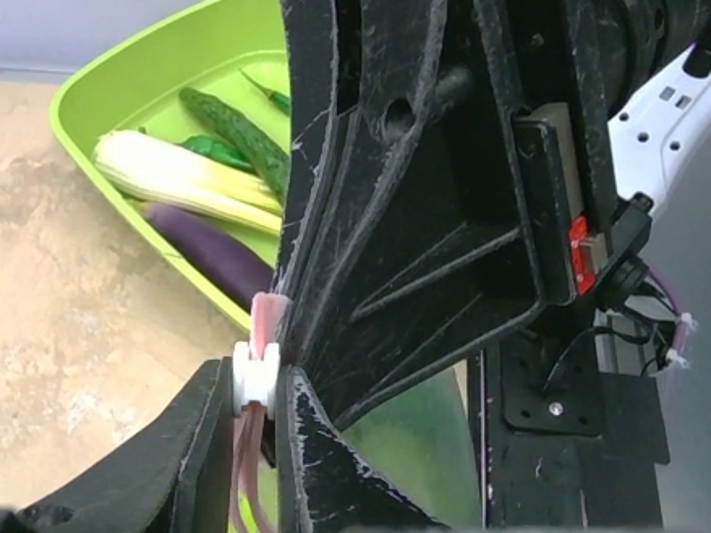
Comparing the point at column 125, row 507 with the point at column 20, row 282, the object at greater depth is the point at column 20, row 282.
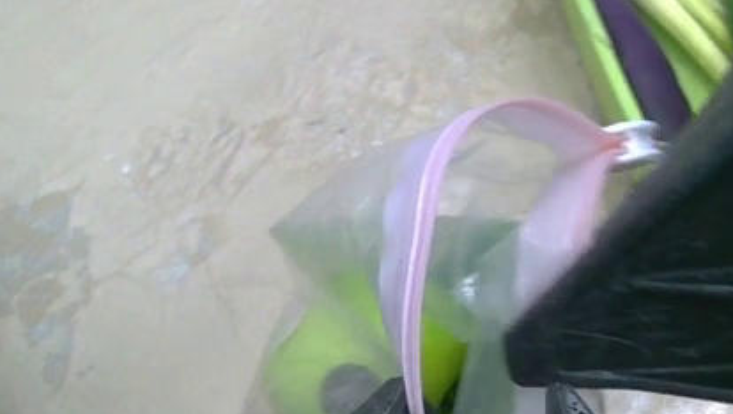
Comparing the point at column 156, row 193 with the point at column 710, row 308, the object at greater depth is the point at column 156, row 193.
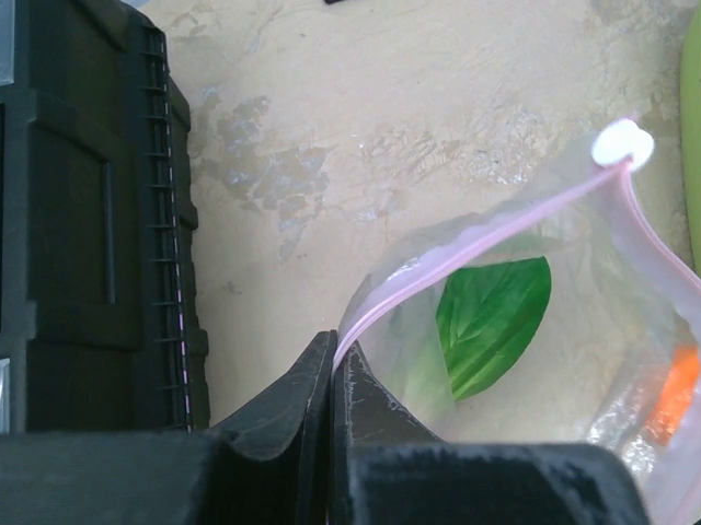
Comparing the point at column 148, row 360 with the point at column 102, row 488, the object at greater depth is the point at column 148, row 360.
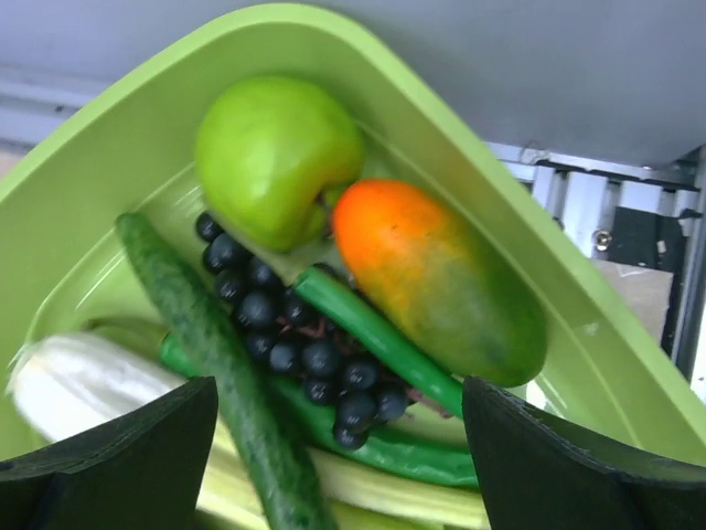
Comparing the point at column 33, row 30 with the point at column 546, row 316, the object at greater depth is the point at column 33, row 30.
